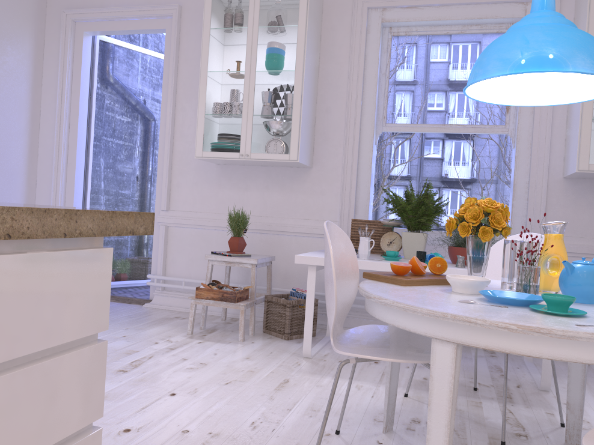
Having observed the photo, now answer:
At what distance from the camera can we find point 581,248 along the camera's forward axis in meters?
3.64

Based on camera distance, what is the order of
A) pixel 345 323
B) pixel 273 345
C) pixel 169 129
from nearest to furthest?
pixel 273 345 < pixel 345 323 < pixel 169 129

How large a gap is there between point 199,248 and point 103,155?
1.52 metres

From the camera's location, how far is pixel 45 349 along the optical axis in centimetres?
83

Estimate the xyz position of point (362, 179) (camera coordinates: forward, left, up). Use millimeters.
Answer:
(4108, -508, 329)

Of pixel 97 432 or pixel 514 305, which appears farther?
pixel 514 305

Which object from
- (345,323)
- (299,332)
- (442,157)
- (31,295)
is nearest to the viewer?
(31,295)

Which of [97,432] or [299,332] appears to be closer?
[97,432]

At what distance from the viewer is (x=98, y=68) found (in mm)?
5051

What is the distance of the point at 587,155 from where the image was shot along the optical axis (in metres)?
3.29

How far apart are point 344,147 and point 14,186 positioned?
114 inches

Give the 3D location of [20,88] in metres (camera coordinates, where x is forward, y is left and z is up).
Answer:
(4.65, 2.40, 1.17)

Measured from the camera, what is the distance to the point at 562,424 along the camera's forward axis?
2.34 metres

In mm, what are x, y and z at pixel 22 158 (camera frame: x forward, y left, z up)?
(4723, 2426, 569)

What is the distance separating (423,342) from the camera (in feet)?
6.12

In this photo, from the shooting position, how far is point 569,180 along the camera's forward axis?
3678 millimetres

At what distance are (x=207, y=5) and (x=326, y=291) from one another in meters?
3.01

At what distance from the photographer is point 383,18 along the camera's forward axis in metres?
4.07

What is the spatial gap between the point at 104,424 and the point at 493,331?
4.99 feet

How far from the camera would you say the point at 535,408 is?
8.39ft

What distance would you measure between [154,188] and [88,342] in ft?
15.9

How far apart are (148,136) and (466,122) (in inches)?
125

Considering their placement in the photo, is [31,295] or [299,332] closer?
[31,295]
